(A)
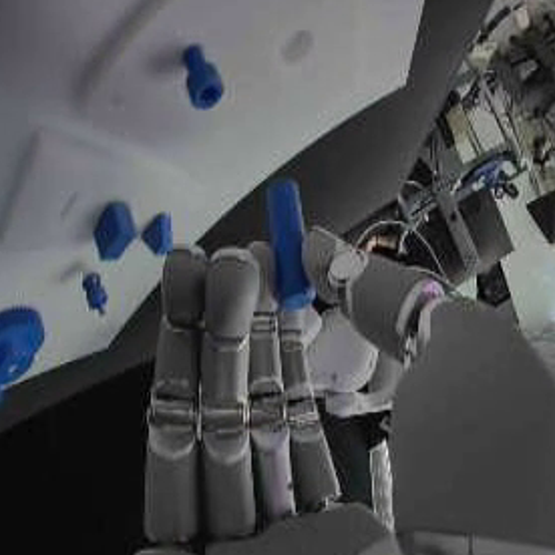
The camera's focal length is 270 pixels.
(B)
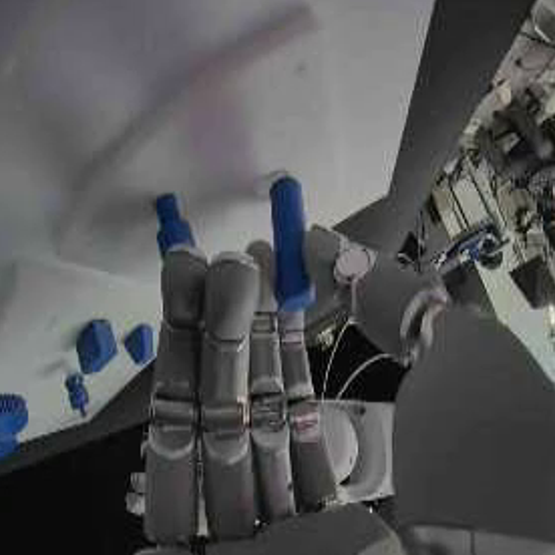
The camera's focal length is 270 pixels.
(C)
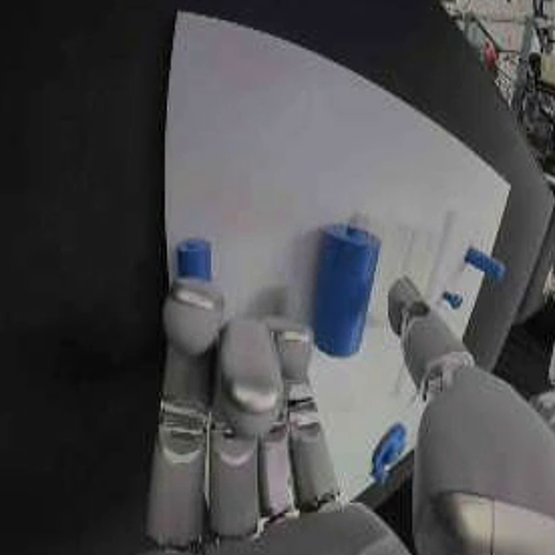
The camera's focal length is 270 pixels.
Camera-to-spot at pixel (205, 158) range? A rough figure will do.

Approx. 0.12 meters.

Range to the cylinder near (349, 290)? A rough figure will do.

Approx. 0.14 meters.

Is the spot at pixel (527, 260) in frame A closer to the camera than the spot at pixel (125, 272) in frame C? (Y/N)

N.

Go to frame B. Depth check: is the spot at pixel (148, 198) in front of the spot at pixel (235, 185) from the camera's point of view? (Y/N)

Y.

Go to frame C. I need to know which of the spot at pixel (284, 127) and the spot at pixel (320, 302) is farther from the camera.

The spot at pixel (320, 302).

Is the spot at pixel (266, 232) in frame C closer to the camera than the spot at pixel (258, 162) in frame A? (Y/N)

Y.

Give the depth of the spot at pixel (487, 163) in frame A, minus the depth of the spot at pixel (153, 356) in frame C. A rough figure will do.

0.82 meters.

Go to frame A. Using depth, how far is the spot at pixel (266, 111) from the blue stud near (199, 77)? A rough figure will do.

Approx. 0.07 meters.

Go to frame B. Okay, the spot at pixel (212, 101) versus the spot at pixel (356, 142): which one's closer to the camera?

The spot at pixel (212, 101).

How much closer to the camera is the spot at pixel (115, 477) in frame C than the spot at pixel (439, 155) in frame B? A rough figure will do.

0.06 meters.

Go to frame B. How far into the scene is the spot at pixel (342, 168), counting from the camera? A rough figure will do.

Approx. 0.16 meters.

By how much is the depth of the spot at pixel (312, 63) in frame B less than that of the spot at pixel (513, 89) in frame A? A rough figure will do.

1.23 meters.

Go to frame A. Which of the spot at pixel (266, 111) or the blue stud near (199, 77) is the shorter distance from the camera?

The blue stud near (199, 77).

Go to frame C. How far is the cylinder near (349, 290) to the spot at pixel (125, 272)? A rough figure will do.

Approx. 0.11 meters.

